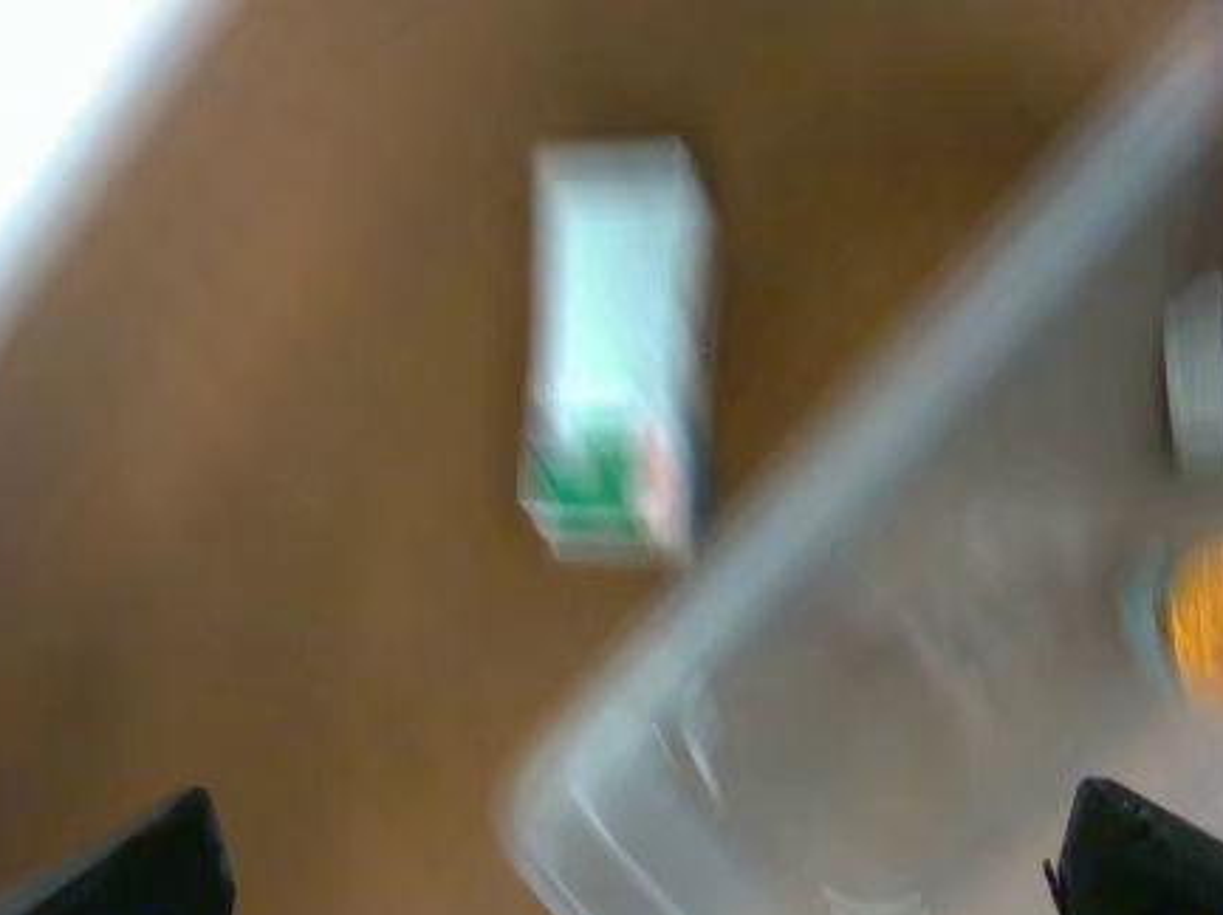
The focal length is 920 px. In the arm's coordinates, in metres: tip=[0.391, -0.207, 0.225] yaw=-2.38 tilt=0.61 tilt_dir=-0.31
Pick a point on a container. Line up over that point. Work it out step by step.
Container: at (792, 800)
Going straight down, the gripper lands at: (862, 658)
Error right in the picture ≈ -0.024 m
Error up in the picture ≈ -0.049 m
Picture right, in the arm's axes = (cos(yaw), sin(yaw)) = (cos(-2.38), sin(-2.38)) = (-0.724, -0.690)
Picture up, in the arm's axes = (-sin(yaw), cos(yaw)) = (0.690, -0.724)
Move = error right · picture right + error up · picture up = -0.024 · (-0.724, -0.690) + (-0.049) · (0.690, -0.724) = (-0.016, 0.052) m
Target = tip + move = (0.391, -0.207) + (-0.016, 0.052) = (0.375, -0.155) m
Length of the move = √((-0.016)² + 0.052²) = 0.054 m
Lined up before the move (within 0.02 m)? 0.054 ≥ 0.02, so no
